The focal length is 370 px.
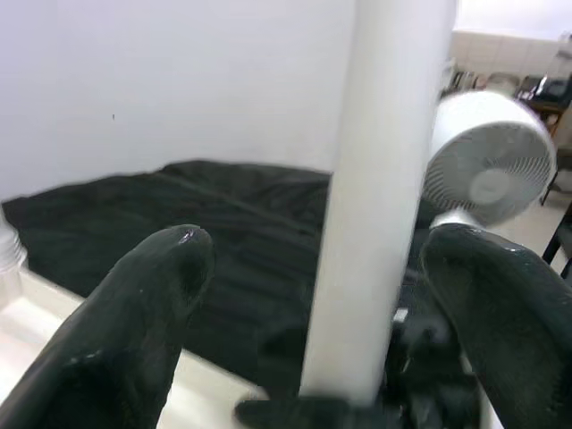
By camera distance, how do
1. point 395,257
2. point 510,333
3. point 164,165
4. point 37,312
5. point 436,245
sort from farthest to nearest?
point 164,165
point 37,312
point 395,257
point 436,245
point 510,333

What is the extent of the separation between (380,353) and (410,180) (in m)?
0.067

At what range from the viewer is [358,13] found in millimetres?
116

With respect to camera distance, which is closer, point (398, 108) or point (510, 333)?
point (510, 333)

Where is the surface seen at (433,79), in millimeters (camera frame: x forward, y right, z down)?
(117, 47, -43)

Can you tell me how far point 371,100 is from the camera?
0.119 m

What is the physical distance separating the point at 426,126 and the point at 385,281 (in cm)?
5.5

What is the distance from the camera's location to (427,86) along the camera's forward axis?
117mm

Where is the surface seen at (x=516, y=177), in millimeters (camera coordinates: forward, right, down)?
(726, 455, -71)

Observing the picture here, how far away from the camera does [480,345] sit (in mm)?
77

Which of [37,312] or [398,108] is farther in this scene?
[37,312]

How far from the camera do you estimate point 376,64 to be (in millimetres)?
116

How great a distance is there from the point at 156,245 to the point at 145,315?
2.1cm

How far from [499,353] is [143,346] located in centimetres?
6.8

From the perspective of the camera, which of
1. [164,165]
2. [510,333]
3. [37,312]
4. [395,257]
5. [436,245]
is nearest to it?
[510,333]

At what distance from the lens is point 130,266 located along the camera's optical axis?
7.4 centimetres

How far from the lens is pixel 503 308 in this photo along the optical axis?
70mm

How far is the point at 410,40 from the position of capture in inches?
4.39

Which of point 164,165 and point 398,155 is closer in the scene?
point 398,155

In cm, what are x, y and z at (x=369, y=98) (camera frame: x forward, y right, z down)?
(11.9, 2.6, -3.8)

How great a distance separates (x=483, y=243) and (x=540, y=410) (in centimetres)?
3.2

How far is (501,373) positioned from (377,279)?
2.32 inches

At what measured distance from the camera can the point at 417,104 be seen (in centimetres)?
11.7
